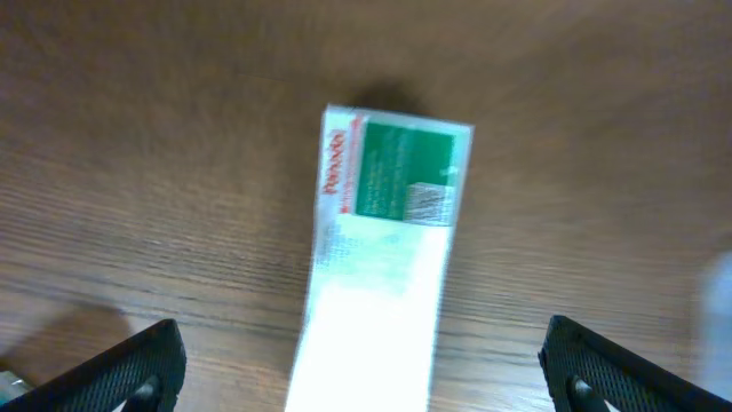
1. does the green label seen at (407,181) fall within 3 centimeters of gripper tips
True or false?
false
